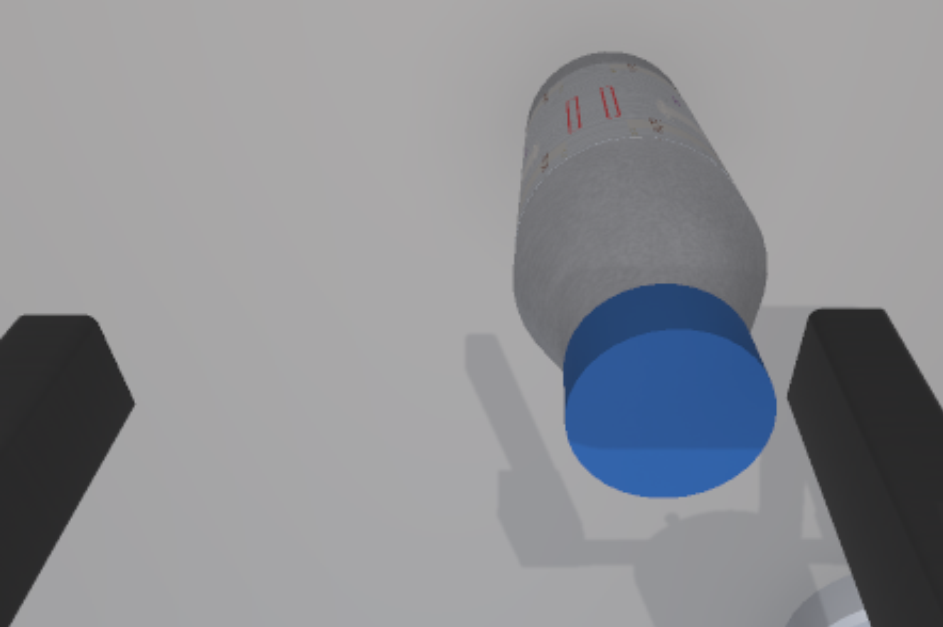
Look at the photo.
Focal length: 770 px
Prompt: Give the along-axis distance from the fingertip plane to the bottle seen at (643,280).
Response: 0.020 meters

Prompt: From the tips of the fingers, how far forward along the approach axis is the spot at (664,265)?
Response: 0.023 meters

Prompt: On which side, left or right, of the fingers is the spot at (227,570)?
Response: left

